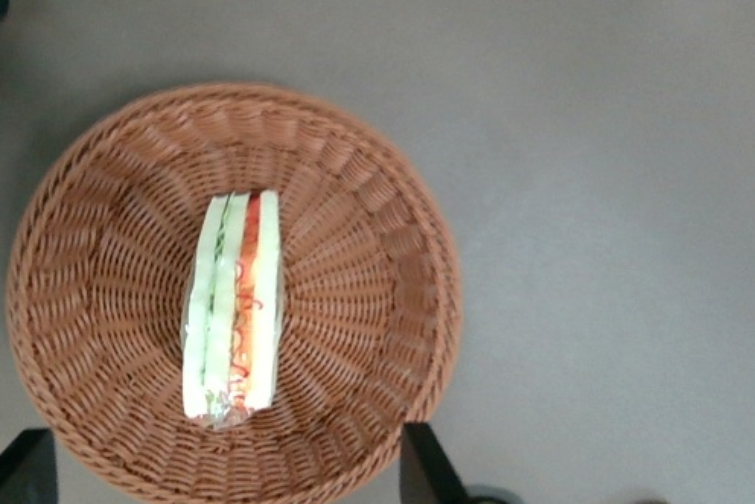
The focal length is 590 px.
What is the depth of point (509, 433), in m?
0.457
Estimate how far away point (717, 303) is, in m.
0.450
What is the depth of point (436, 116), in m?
0.420
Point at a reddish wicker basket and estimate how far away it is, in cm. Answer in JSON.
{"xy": [96, 194], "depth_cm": 38.7}
